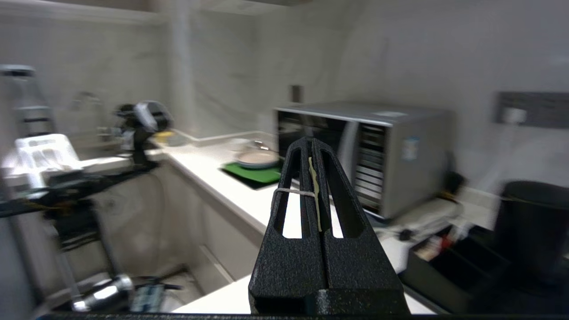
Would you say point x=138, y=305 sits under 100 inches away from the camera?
yes
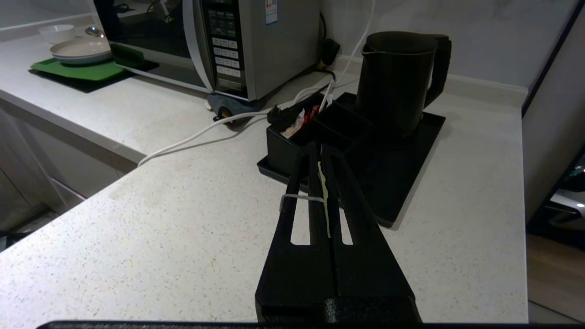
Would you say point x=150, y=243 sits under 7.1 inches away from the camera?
no
